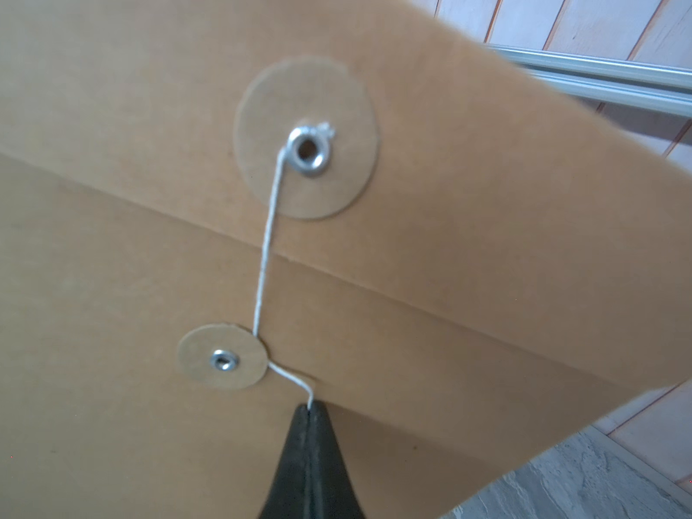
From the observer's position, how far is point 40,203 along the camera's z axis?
57 mm

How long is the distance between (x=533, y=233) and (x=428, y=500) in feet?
0.37

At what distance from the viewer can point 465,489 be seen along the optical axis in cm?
12.1

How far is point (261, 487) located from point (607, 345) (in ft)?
0.42

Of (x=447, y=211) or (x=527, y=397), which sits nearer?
(x=447, y=211)

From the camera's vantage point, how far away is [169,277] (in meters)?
0.07

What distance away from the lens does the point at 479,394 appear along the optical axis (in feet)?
0.31

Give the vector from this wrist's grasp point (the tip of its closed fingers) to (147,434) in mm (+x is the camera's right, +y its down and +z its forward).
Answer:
(-62, 10, 3)

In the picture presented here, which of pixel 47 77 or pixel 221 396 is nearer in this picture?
pixel 47 77

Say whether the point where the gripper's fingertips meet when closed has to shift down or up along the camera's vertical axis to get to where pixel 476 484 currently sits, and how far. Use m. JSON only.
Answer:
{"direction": "down", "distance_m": 0.031}

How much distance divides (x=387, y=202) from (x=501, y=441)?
0.09 m

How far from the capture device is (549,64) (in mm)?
340

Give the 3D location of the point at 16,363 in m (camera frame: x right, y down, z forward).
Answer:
(-0.104, 0.031, 0.079)

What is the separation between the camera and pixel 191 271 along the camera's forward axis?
0.07 metres

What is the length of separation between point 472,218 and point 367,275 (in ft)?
0.09

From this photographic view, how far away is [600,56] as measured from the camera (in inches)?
13.52

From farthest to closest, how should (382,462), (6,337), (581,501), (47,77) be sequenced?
(581,501) → (382,462) → (6,337) → (47,77)

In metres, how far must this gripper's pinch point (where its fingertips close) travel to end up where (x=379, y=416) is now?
0.02

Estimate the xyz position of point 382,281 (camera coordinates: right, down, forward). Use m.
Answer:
(0.008, 0.005, 0.073)

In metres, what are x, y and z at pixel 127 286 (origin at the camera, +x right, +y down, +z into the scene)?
(-0.057, 0.007, 0.069)

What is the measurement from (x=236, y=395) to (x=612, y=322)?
10.6 cm

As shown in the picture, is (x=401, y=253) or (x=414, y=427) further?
(x=414, y=427)

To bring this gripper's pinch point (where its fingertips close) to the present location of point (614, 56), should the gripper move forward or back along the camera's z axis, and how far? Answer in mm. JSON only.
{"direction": "forward", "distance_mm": 243}

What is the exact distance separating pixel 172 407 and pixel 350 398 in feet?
0.20

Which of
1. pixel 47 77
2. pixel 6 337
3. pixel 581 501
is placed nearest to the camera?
pixel 47 77

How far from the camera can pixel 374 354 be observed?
8.4 centimetres

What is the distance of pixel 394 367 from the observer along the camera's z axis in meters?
0.09
